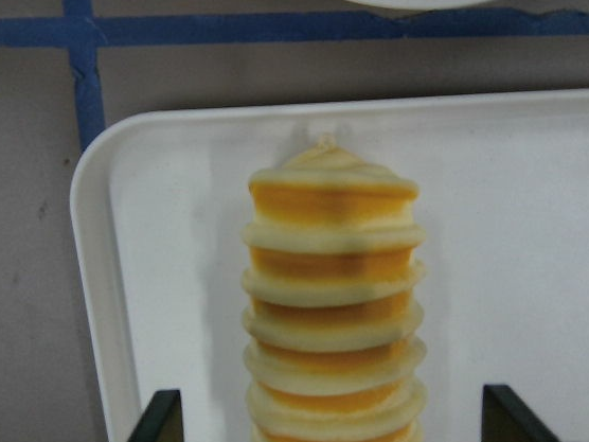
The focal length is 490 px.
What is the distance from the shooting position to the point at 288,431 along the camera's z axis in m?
0.17

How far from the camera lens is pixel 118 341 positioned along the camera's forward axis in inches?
7.76

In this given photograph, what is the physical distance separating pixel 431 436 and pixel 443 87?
0.15 m

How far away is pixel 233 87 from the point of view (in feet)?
0.59

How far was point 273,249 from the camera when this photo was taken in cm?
15.6

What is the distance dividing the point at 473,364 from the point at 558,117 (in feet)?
0.35

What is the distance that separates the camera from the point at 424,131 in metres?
0.18

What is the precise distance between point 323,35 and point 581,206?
4.75 inches

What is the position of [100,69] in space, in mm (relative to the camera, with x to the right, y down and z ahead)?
(-70, -55, 177)

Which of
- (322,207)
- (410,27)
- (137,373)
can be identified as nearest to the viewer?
(322,207)

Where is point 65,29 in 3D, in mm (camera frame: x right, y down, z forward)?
(-81, -68, 173)

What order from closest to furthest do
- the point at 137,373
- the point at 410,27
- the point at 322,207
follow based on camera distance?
the point at 322,207
the point at 410,27
the point at 137,373

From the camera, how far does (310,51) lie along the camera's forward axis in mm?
179

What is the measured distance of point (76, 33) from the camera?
0.568 ft

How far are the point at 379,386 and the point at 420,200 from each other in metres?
0.07

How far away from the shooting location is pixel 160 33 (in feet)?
0.57

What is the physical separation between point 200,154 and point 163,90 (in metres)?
0.03

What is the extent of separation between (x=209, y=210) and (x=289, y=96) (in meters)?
0.05

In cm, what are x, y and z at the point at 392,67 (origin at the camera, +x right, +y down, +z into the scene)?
(3.6, -5.7, 18.1)

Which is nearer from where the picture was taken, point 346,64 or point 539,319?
point 346,64

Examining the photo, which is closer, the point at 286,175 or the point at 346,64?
the point at 286,175

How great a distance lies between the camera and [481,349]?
0.21 meters

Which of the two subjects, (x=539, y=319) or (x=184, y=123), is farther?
(x=539, y=319)
